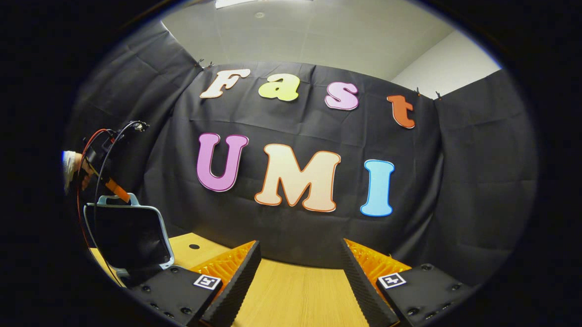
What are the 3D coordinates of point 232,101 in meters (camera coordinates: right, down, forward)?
(-0.378, -0.453, 0.894)

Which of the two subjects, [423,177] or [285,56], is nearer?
[423,177]

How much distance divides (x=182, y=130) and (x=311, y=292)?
122.0 cm

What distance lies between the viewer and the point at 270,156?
0.770 meters

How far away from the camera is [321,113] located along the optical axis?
860 mm

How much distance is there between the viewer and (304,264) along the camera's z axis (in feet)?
2.121

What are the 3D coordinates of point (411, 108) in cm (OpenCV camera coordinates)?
(83.4, -46.3, 81.8)

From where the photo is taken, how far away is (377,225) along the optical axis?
651 mm

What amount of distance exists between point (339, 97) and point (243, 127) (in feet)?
1.994

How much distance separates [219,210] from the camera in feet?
2.349

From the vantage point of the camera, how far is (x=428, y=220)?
650mm

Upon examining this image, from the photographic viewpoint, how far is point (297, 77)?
3.094 feet

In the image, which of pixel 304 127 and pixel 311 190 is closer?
pixel 311 190

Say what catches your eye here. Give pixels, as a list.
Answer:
- bare table (291, 297)

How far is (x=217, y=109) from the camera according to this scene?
2.891 ft

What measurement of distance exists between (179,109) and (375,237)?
61.56 inches

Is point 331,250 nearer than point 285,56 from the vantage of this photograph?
Yes

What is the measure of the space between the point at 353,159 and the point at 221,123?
776 millimetres
